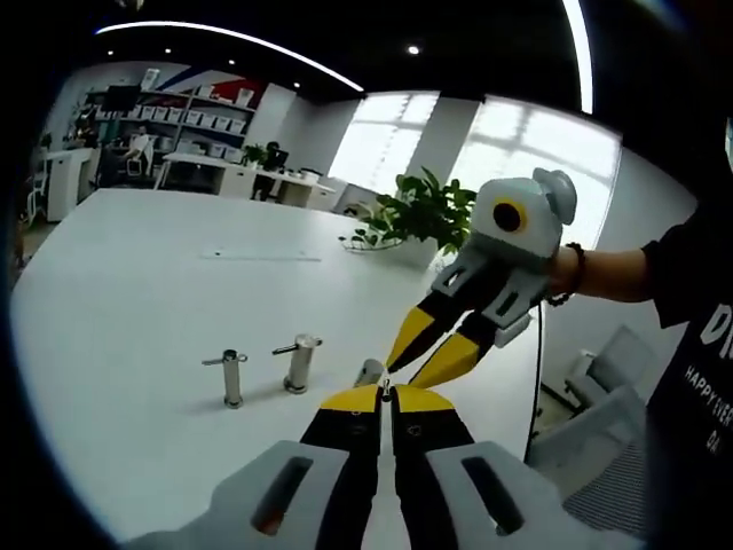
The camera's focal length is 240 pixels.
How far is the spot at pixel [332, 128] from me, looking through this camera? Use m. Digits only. 4.23
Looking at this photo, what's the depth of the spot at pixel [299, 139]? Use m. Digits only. 4.85
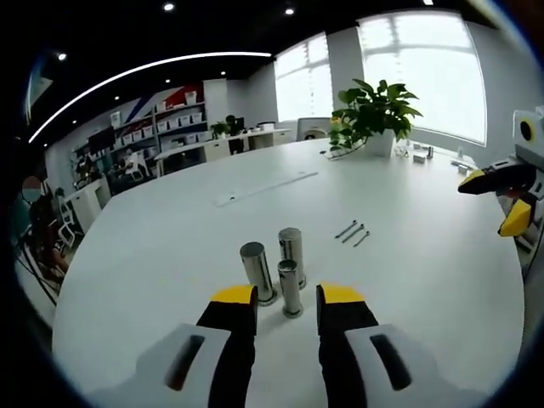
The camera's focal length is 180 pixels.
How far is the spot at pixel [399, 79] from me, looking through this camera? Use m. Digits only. 1.53
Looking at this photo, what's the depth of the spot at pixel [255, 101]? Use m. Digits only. 4.71
